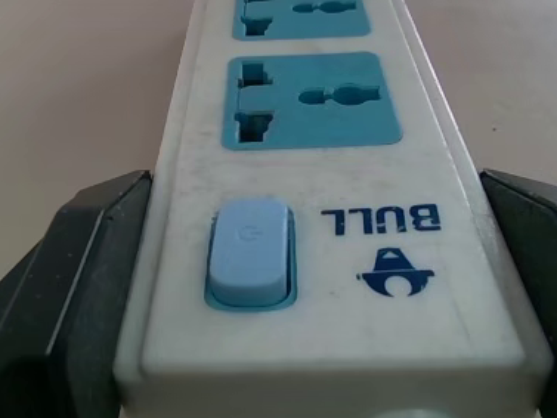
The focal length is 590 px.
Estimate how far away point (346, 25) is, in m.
0.140
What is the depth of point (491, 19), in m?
0.214
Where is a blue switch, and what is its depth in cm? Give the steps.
Pixel: (251, 240)
Edges: (210, 255), (289, 251)
Apparent span = √((289 − 210)² + (255 − 251)²) = 79 px
True span ≈ 1.1 cm
Distance = focal length × true span / apparent span = 590 × 1.1 / 79 = 8.2 cm
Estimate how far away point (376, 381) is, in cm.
6.9
